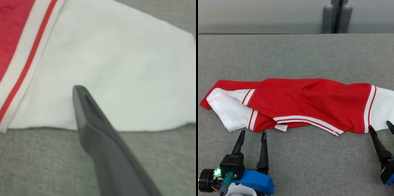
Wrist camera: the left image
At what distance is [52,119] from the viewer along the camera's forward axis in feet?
0.363

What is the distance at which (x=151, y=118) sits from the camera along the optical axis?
0.120m

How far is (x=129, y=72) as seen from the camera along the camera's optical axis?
0.432ft

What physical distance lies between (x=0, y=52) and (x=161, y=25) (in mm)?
106

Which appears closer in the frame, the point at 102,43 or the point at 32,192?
the point at 32,192

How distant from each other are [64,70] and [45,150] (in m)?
0.048

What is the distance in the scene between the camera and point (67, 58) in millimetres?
127

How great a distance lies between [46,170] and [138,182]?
48 mm

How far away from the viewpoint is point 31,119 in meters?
0.109

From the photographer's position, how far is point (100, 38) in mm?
134

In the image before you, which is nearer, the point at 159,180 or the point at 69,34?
the point at 159,180

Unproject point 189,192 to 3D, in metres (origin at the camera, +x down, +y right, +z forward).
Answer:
(0.040, 0.038, 0.106)

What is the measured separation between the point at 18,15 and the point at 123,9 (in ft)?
0.226

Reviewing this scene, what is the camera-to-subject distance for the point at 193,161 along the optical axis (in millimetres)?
114

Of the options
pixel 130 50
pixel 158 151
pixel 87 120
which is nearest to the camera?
pixel 87 120

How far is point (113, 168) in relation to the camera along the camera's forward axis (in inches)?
2.90

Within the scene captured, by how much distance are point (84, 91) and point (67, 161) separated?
0.115 feet

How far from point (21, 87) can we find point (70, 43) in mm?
42

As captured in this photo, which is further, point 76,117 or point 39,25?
point 39,25

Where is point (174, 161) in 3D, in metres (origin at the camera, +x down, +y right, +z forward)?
(0.029, 0.034, 0.113)

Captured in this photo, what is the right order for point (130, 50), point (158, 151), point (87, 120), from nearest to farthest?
point (87, 120), point (158, 151), point (130, 50)

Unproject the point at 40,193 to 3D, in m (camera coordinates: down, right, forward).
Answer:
(0.043, -0.025, 0.094)

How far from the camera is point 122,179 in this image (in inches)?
2.77
